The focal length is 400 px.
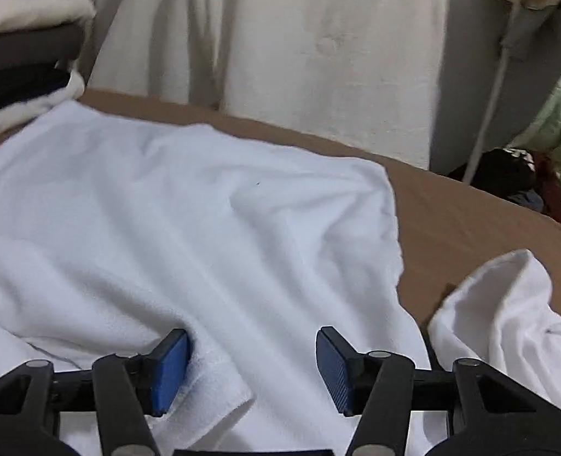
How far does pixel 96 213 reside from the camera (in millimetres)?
327

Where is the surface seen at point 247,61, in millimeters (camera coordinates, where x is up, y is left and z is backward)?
(326, 60, -755)

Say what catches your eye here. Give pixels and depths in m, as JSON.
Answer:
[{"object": "bench", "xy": [504, 228], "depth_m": 0.529}, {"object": "shirt", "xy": [175, 228], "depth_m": 0.331}, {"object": "draped chair", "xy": [312, 3], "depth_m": 0.755}]

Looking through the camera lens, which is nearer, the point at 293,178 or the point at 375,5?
the point at 293,178

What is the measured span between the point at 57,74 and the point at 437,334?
59.0 centimetres

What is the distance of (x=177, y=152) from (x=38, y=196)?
175 mm

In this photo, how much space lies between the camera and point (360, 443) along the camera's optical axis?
0.061 meters

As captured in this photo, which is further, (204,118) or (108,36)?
(108,36)

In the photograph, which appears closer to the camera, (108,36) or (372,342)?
(372,342)

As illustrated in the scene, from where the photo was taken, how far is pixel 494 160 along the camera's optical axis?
1.004 metres

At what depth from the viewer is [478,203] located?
0.584 metres

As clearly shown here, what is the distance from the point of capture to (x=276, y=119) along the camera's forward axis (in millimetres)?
794

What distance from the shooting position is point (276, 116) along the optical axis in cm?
79.2

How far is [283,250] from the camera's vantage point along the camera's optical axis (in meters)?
0.335

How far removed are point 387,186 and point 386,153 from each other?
0.359 metres

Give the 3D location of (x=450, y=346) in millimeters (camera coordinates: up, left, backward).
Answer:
(-81, -121, -264)

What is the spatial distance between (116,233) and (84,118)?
11.61 inches

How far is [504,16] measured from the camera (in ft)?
3.080
